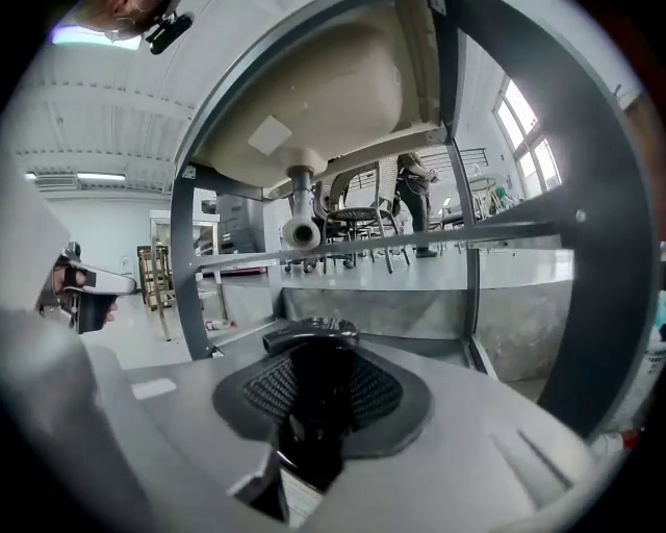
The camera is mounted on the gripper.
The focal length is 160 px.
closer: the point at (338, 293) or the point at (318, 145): The point at (318, 145)
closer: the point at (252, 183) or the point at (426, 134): The point at (426, 134)
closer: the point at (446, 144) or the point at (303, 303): The point at (446, 144)
